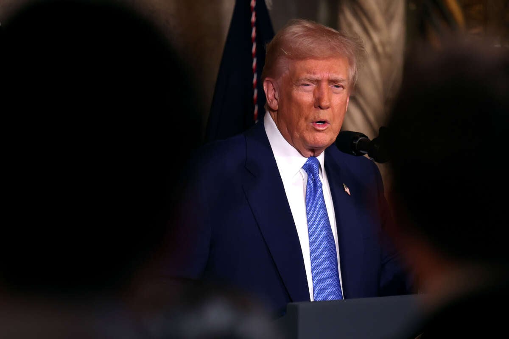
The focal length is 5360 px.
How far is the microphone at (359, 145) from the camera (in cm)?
996.3
